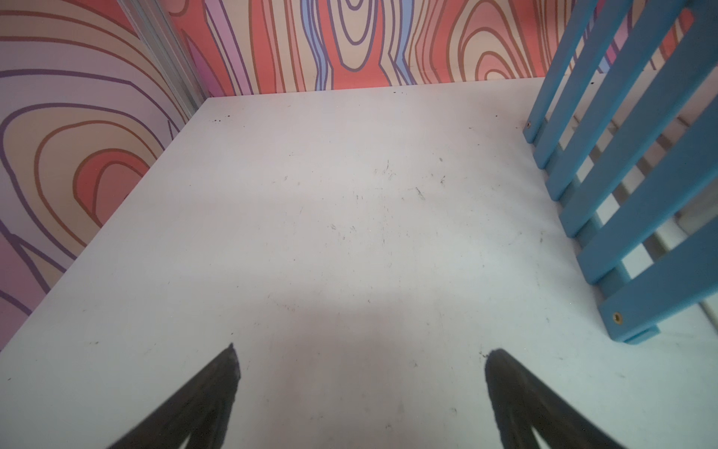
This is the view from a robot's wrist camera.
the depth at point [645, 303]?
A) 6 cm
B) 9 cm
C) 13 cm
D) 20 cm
C
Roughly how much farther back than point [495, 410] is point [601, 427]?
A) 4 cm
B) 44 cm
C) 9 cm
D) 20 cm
A
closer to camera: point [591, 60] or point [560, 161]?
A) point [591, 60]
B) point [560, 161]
A
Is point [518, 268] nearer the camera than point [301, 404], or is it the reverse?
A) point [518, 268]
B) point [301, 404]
B
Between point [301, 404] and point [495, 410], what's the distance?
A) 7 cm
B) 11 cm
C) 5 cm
B
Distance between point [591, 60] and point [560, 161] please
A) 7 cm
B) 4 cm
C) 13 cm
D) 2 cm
A
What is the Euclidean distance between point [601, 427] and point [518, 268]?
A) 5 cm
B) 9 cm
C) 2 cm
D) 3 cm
B
